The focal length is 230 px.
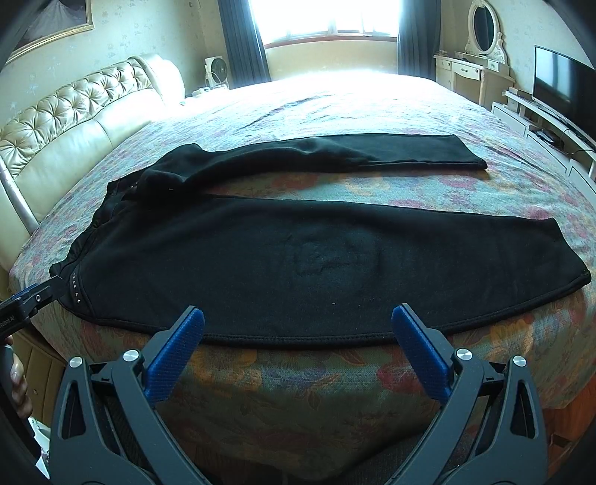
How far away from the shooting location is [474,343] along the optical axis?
0.14 meters

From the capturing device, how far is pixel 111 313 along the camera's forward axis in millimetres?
200

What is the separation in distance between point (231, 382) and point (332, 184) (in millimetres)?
267

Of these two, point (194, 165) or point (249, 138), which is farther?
point (249, 138)

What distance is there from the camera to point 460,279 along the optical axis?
0.585 feet

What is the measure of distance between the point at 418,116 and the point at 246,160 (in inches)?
19.41

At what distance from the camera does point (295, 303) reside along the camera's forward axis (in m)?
0.19

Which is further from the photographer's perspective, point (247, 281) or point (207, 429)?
point (247, 281)

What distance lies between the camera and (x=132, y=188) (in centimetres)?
37.7

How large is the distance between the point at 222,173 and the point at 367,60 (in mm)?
3092

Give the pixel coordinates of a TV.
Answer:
(561, 88)

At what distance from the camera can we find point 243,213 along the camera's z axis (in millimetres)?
285

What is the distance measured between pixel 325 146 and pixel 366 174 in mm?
88

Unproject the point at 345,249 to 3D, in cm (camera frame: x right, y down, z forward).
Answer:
(4.7, 0.7, 22.6)

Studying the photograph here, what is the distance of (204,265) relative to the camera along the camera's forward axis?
23.7 cm

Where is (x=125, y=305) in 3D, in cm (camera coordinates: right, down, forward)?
(-20.6, 7.4, 20.8)

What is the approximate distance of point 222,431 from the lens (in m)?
0.13

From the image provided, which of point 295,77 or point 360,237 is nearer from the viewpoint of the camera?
point 360,237
